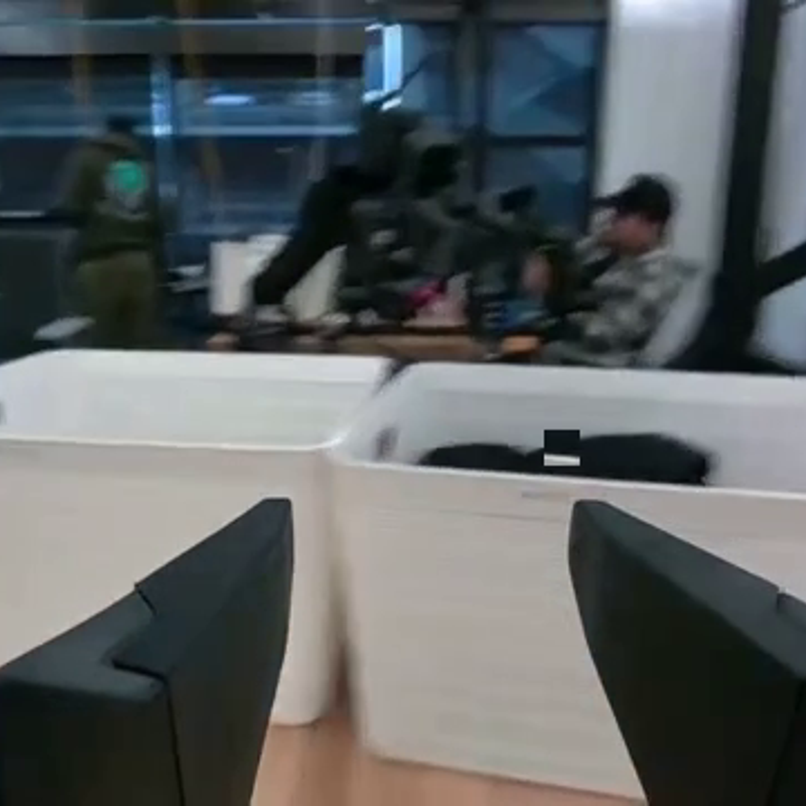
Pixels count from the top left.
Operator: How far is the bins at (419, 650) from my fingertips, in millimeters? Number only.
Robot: 366
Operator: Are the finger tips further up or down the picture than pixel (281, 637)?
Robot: up
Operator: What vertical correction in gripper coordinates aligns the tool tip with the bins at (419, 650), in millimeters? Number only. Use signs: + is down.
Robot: 239
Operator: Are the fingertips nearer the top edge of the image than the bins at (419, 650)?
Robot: yes
